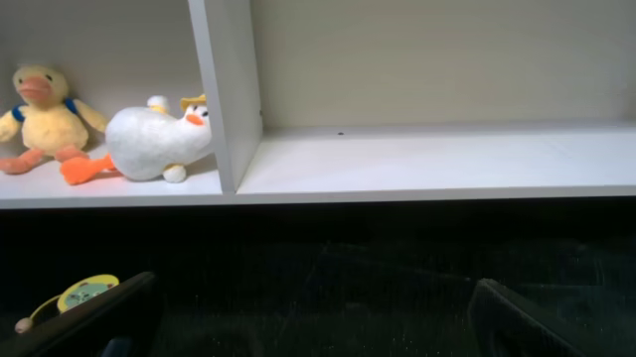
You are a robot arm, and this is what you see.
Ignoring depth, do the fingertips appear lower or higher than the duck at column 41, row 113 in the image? lower
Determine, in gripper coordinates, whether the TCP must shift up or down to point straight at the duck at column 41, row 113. down
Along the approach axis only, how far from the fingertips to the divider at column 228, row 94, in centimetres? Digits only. 23.8
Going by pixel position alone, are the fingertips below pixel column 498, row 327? no
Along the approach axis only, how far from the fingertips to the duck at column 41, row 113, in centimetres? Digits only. 29.4
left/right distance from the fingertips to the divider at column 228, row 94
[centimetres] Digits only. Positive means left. +8.9
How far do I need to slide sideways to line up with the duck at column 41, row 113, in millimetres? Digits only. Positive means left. +330
